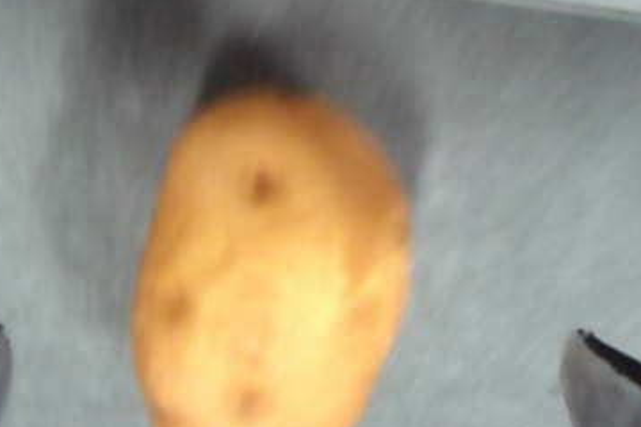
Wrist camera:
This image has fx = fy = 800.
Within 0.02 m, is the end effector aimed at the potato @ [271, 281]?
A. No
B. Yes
B
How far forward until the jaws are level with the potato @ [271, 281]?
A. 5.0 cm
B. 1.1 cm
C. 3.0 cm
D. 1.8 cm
C
